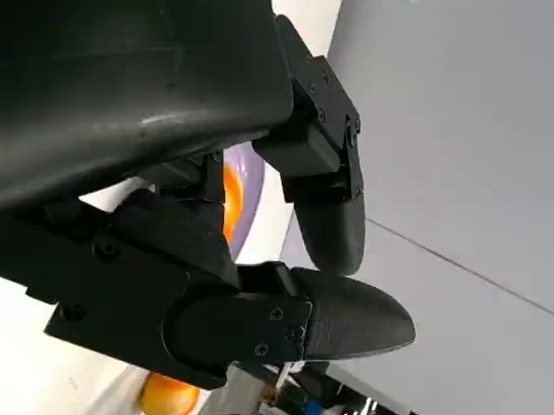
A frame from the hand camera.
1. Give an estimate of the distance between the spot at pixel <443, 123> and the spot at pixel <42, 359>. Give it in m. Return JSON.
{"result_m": 0.550}
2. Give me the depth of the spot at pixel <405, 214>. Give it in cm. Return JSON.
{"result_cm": 62.9}
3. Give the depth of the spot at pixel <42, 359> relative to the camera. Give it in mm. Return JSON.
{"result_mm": 245}
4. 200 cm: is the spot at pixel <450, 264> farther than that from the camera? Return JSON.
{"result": false}
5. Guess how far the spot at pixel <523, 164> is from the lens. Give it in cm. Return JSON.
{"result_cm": 55.7}
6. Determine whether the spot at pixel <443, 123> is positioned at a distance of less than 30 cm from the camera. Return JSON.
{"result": false}
